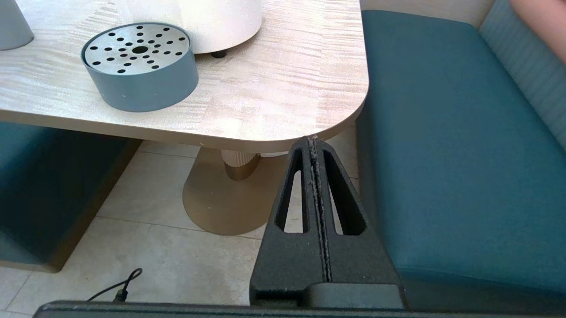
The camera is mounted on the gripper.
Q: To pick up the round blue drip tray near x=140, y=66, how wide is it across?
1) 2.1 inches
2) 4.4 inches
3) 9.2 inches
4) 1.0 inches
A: 2
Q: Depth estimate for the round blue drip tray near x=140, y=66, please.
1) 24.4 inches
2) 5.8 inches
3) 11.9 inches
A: 3
